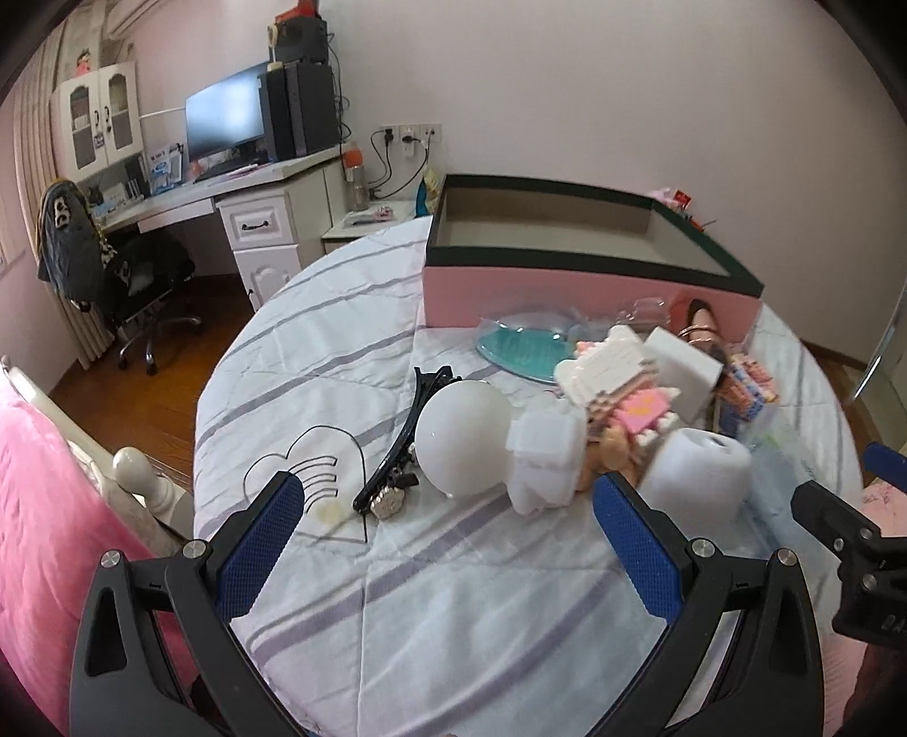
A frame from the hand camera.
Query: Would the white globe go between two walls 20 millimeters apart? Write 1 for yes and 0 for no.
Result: 0
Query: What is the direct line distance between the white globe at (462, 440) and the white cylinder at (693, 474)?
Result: approx. 89 millimeters
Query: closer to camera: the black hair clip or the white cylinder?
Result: the white cylinder
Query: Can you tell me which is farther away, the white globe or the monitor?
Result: the monitor
